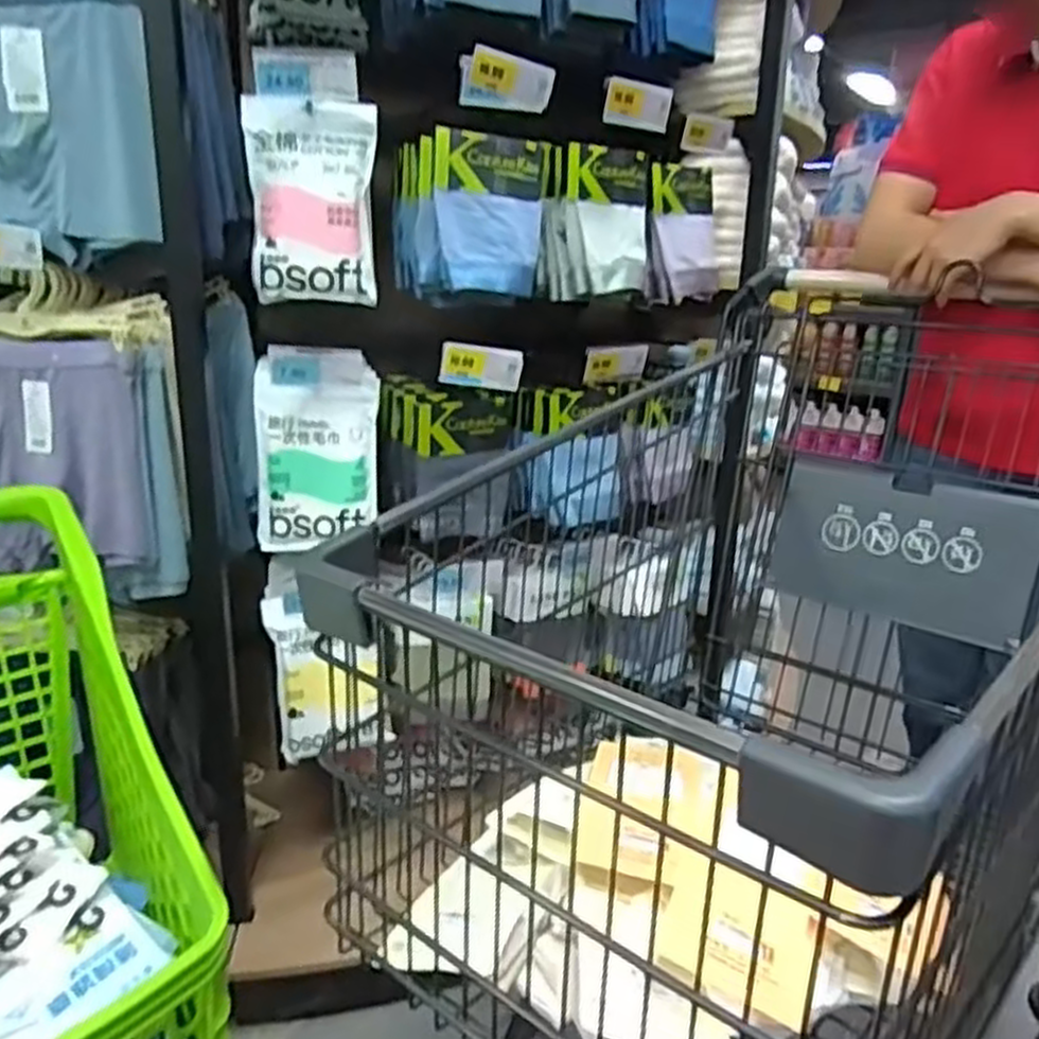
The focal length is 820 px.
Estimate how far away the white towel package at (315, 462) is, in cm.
98.9
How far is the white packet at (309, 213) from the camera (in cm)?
93.4
